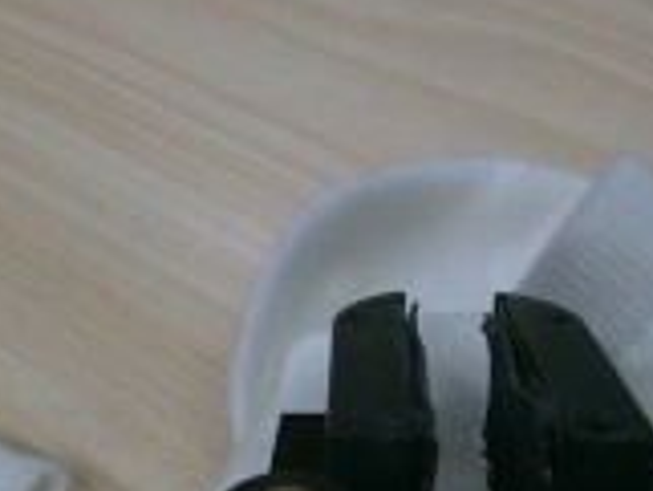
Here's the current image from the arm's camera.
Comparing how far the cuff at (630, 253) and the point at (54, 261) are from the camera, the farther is the point at (54, 261).
